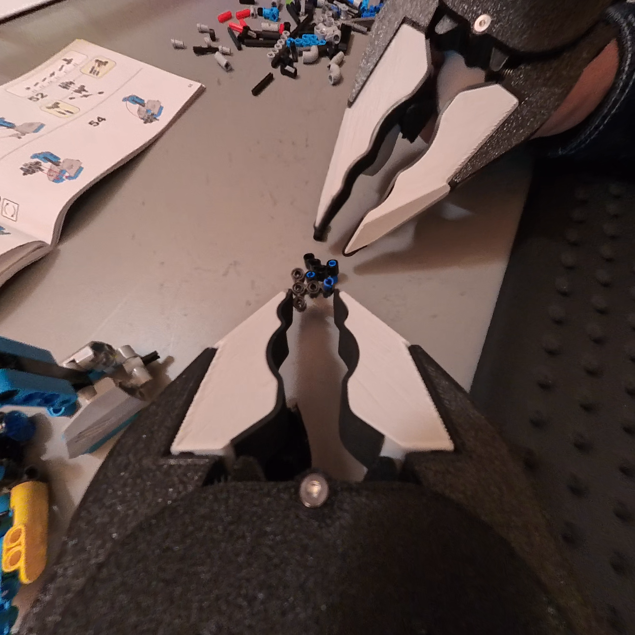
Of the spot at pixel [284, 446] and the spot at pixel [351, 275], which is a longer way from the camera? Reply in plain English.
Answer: The spot at pixel [351, 275], it's more distant.
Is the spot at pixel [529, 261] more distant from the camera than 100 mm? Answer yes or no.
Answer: yes
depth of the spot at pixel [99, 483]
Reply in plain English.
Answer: Looks like 57 mm.
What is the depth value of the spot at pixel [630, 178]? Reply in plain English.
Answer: The spot at pixel [630, 178] sits about 210 mm away.
